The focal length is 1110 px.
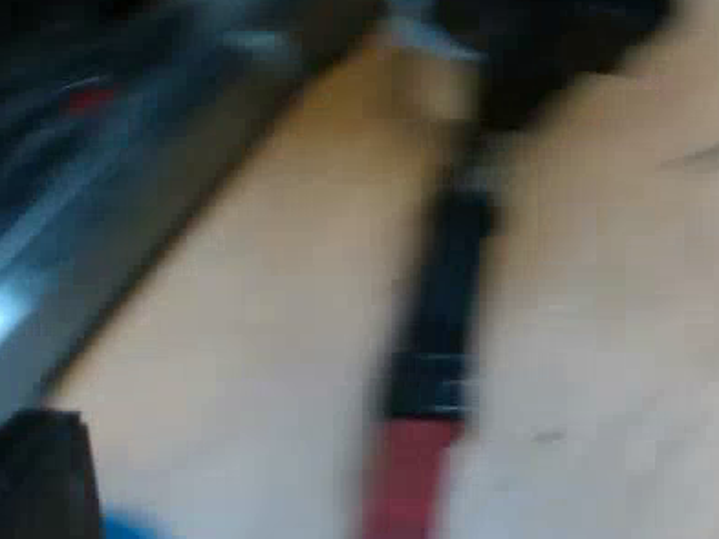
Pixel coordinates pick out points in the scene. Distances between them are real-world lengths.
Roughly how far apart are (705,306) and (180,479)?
0.183m

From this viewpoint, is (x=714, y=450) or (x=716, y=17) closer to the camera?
(x=714, y=450)

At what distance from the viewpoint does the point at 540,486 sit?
34.6cm

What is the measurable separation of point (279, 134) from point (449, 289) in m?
0.097

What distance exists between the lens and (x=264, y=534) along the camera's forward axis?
342 millimetres

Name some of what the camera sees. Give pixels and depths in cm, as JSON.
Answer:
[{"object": "holder", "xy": [438, 298], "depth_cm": 36.8}, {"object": "dark handle", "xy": [447, 262], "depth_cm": 37.6}, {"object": "espresso machine", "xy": [26, 134], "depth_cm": 35.2}]

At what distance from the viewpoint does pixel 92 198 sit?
0.342m

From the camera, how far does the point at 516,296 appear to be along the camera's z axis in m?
0.380

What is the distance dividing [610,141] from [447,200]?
0.069m

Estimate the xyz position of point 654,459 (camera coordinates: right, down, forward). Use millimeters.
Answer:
(93, 60, 349)

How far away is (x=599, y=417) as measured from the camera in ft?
1.170

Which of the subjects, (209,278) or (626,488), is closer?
(626,488)

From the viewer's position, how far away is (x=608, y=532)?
0.338 meters

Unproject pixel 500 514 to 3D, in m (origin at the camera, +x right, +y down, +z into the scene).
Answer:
(0.043, 0.075, 0.342)

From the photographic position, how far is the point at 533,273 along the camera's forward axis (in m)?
0.384

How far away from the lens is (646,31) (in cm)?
29.2

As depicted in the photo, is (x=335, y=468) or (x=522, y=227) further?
(x=522, y=227)

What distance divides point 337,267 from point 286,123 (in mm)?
67
